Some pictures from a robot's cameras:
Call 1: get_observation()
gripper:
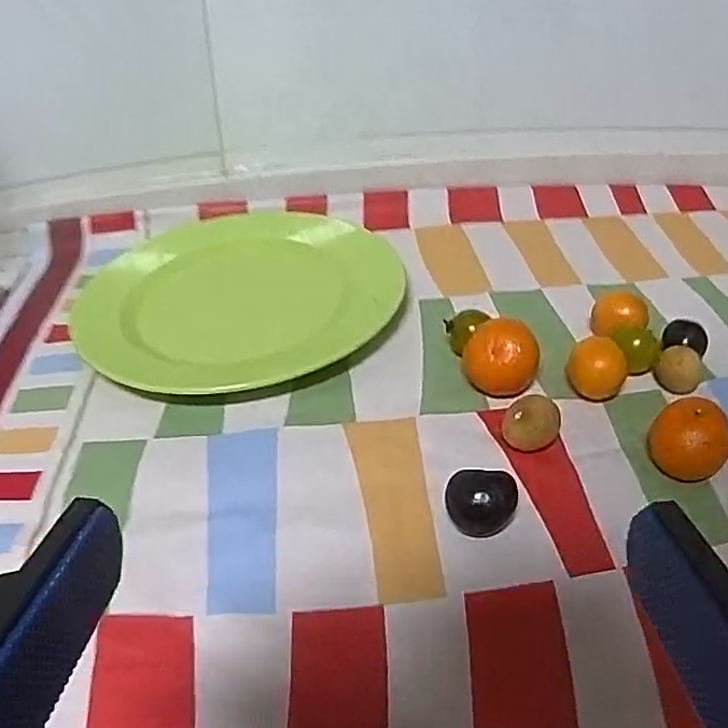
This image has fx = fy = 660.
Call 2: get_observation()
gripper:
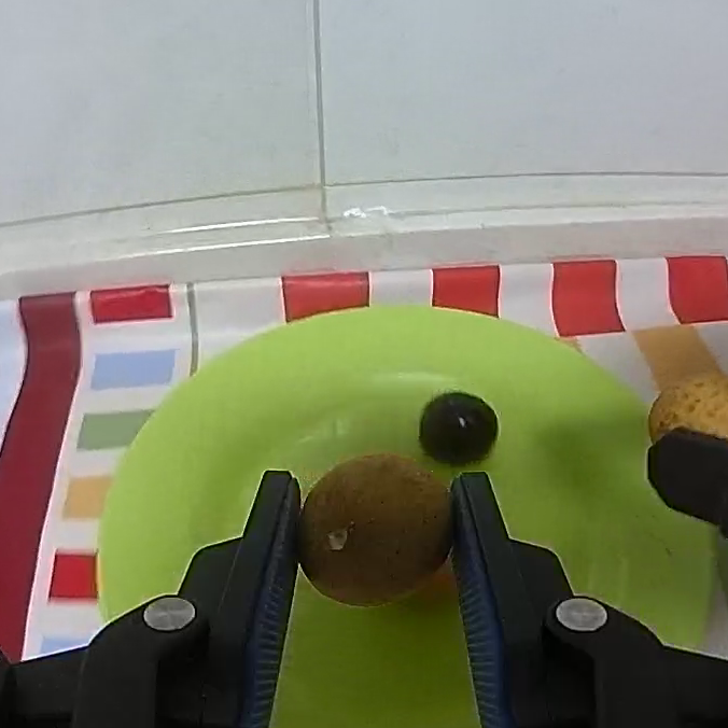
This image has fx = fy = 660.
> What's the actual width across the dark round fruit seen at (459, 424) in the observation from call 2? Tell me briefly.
Probably around 0.030 m.
